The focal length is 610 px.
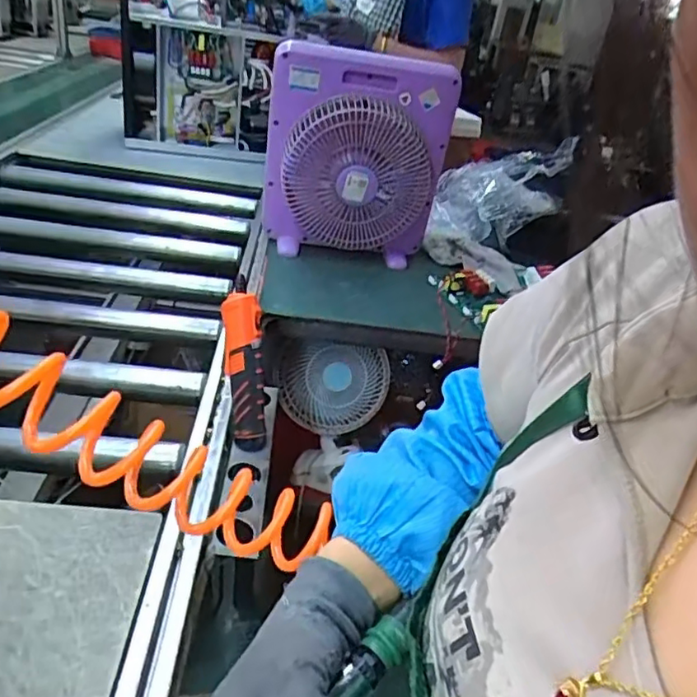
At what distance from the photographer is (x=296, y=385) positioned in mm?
1097

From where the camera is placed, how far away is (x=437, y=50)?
1.52m

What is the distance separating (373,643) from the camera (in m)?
0.36

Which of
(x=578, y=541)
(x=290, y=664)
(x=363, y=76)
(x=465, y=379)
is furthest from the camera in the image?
(x=363, y=76)

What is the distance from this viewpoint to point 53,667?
1.577 ft

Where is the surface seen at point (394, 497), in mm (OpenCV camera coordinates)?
(29, 95, 389)

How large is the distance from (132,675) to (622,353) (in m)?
0.47

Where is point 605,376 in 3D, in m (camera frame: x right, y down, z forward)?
(0.087, 0.009, 0.205)

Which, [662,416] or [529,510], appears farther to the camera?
[529,510]

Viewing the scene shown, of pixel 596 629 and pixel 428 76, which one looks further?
pixel 428 76

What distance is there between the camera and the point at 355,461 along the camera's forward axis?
1.416 feet

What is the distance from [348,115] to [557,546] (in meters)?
0.90

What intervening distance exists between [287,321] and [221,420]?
0.27 m

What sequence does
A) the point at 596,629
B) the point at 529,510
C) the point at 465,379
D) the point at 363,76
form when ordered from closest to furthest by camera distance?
the point at 596,629, the point at 529,510, the point at 465,379, the point at 363,76

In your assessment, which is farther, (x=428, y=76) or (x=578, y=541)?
(x=428, y=76)

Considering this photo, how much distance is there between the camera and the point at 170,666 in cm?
50.3

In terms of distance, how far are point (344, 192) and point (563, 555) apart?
0.91 metres

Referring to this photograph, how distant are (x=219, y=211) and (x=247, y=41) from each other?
1.630 feet

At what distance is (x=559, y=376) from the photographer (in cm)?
27.8

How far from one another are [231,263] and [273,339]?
0.27m

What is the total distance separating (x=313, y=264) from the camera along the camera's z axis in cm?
110.5

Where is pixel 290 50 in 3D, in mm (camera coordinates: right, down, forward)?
(-94, -480, 981)

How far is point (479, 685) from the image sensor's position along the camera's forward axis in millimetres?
229
